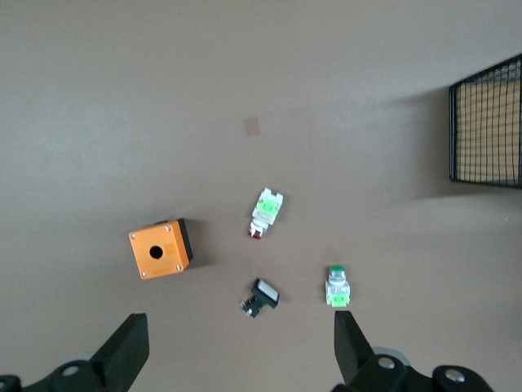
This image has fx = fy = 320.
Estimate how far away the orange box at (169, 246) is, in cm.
50.0
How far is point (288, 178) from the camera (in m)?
0.534
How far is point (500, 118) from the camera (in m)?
0.500
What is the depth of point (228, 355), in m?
0.578
